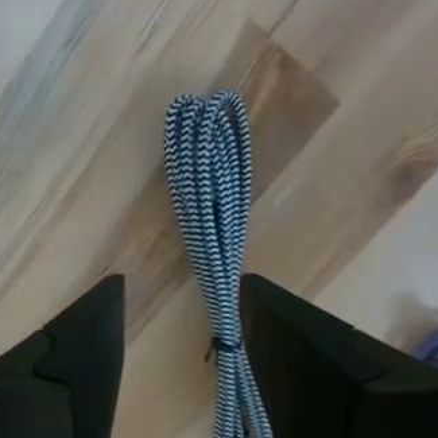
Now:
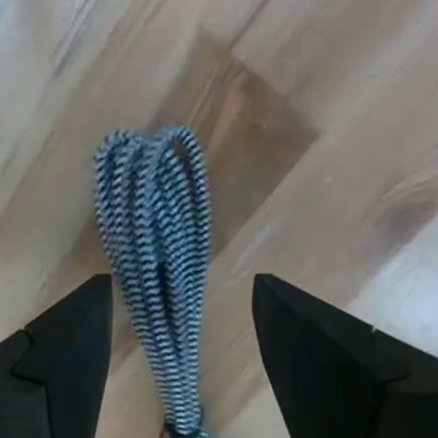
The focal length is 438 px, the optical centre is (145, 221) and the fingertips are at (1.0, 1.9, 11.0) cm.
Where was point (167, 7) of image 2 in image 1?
[224, 2]
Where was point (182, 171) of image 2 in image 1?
[231, 128]
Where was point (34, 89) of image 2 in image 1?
[120, 65]
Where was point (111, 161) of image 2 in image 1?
[180, 115]
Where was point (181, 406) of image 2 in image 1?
[224, 325]
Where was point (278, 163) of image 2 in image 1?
[305, 126]
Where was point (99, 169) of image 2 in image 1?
[170, 121]
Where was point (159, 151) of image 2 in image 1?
[216, 109]
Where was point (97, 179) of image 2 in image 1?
[169, 130]
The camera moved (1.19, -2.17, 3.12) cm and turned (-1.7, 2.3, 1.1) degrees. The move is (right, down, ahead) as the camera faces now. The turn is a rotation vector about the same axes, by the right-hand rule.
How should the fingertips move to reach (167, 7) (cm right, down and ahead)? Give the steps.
Match in image 1: (224, 2)
Lens distortion: small
With the camera's turn undone = (224, 2) rotated by (1.7, -2.3, -1.1) degrees = (203, -14)
Parallax in x = 203 − 167 = 36 px
Pixels from centre = 203 − 145 = 58 px
Depth = (focal length × move right − pixels from centre × move ahead) / parallax = (438 × 1.19 − 58 × 3.12) / 36 = (521.22 − 180.96) / 36 = 340.26 / 36 = 9.5 cm
Right of the camera = (x − centre x) × depth / focal length = (167 − 145) × 9.5 / 438 = 0.5 cm
Down from the camera = (y − centre y) × depth / focal length = (7 − 221) × 9.5 / 438 = -4.6 cm
Offset = (right, down, depth) − fingertips = (0.5, -4.6, 9.5) − (1.0, 1.9, 11.0) = (-0.5, -6.5, -1.5) cm
If I closed now, would that point be between the fingertips? no
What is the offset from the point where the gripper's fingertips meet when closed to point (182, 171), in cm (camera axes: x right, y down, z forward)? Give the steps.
Match in image 1: (231, 128)
Lens distortion: small
With the camera's turn undone = (231, 128) rotated by (1.7, -2.3, -1.1) degrees = (211, 114)
Parallax in y = 114 − 171 = -57 px
Pixels from centre = 114 − 221 = -107 px
Depth = (focal length × move down − pixels from centre × move ahead) / parallax = (438 × (-2.17) − (-107) × 3.12) / (-57) = (-950.46 − (-333.84)) / (-57) = -616.62 / (-57) = 10.8 cm
Right of the camera = (x − centre x) × depth / focal length = (182 − 145) × 10.8 / 438 = 0.9 cm
Down from the camera = (y − centre y) × depth / focal length = (171 − 221) × 10.8 / 438 = -1.2 cm
Offset = (right, down, depth) − fingertips = (0.9, -1.2, 10.8) − (1.0, 1.9, 11.0) = (-0.1, -3.1, -0.2) cm
If I closed now, would that point be between the fingertips? no
